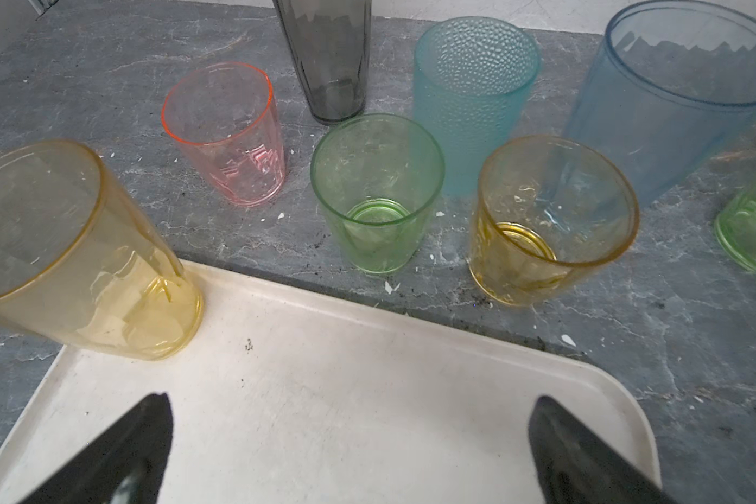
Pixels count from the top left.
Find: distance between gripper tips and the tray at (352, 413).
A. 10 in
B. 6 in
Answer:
B. 6 in
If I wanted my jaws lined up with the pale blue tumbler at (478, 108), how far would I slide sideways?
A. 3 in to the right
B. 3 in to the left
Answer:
A. 3 in to the right
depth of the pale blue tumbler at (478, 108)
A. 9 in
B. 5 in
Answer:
A. 9 in
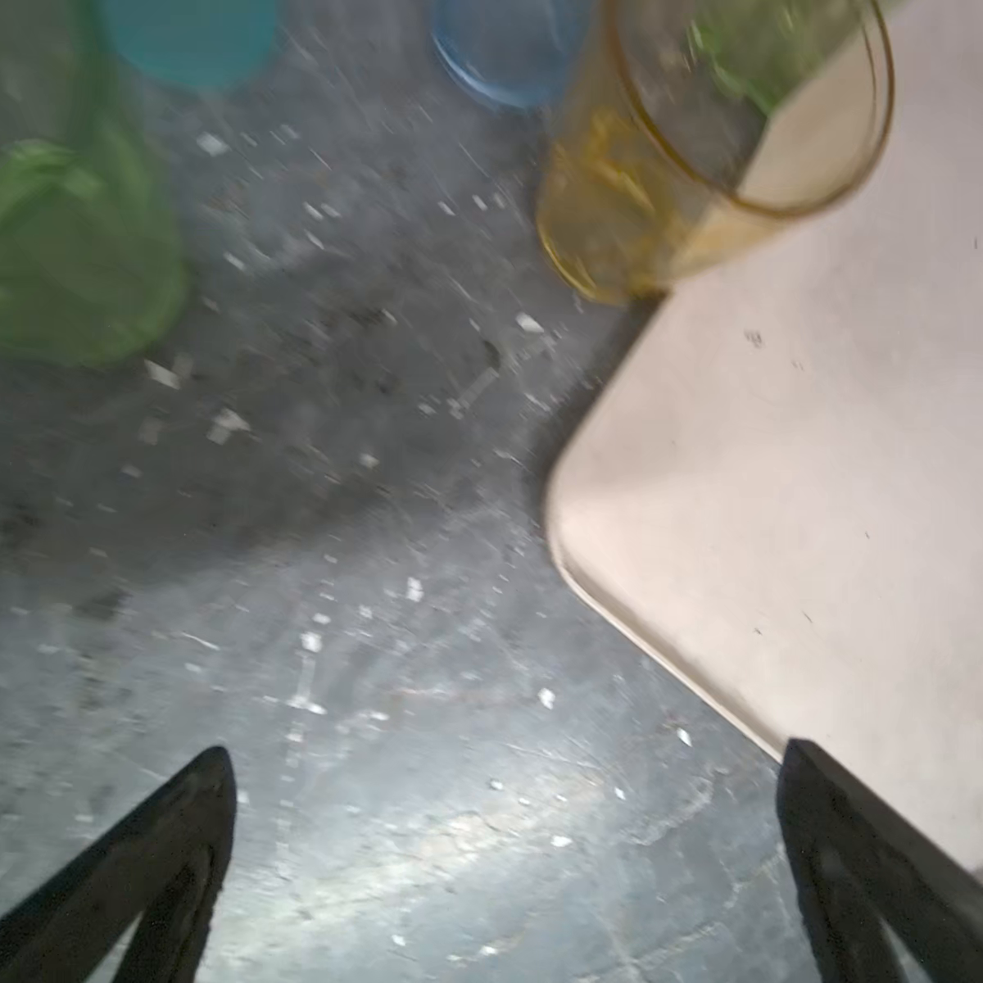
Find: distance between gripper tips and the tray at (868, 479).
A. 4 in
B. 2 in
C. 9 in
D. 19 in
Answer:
C. 9 in
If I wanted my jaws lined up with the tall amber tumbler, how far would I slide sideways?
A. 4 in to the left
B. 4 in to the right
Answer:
B. 4 in to the right
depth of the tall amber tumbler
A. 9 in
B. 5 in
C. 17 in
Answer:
A. 9 in
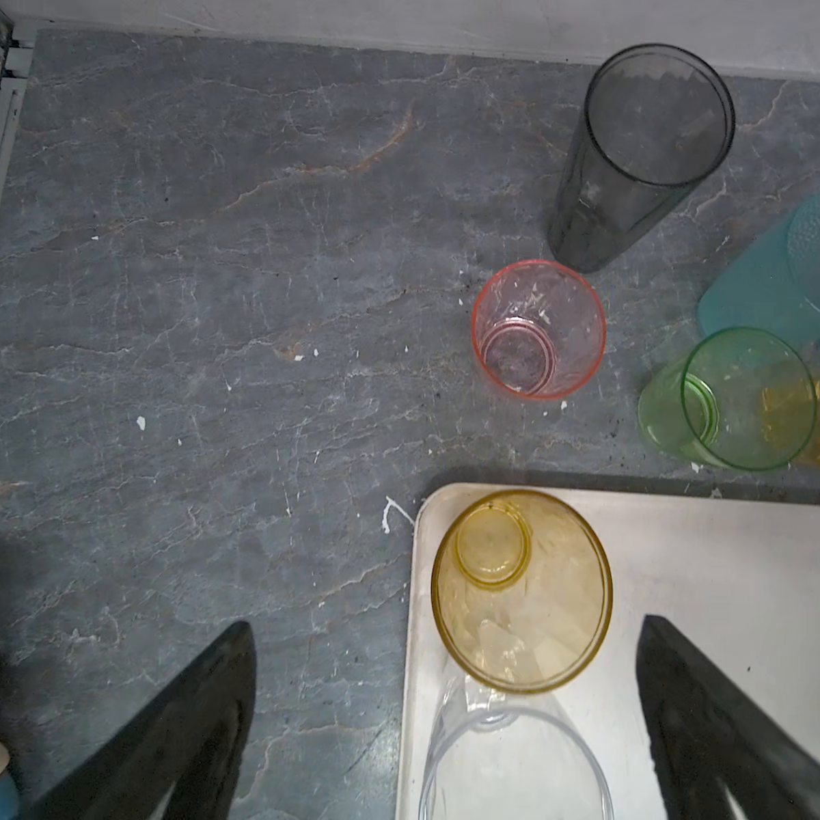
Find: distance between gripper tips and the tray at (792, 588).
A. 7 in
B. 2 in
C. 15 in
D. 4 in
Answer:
C. 15 in
